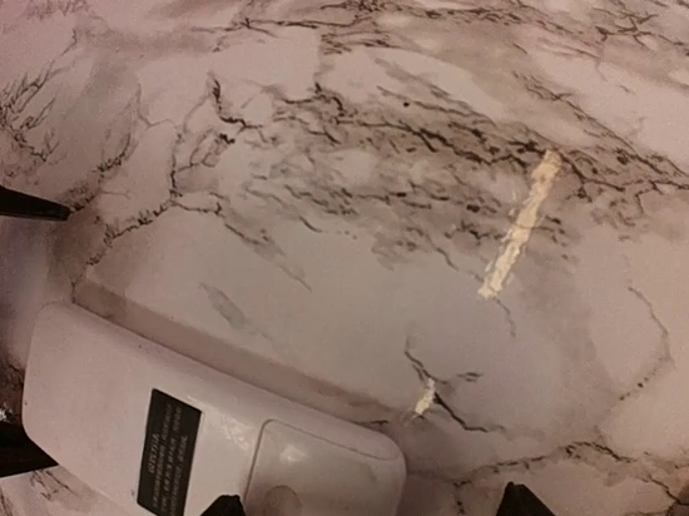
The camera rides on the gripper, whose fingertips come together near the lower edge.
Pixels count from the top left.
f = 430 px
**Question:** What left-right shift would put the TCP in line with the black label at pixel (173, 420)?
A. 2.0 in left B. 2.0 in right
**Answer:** A. 2.0 in left

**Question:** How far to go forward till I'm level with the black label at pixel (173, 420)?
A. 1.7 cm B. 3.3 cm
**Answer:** A. 1.7 cm

